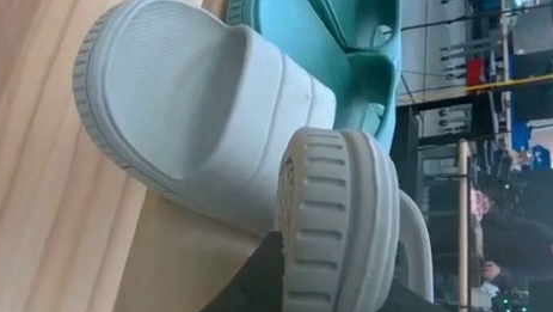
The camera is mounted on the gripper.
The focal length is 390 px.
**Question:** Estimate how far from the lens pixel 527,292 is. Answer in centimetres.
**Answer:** About 265 cm from the camera.

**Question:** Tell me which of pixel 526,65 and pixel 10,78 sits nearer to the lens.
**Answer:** It looks like pixel 10,78 is nearer.

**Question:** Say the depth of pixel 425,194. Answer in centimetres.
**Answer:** Its depth is about 278 cm.

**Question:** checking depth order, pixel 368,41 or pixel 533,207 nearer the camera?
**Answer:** It looks like pixel 368,41 is nearer.

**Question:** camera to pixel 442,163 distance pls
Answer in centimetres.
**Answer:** Approximately 283 cm.

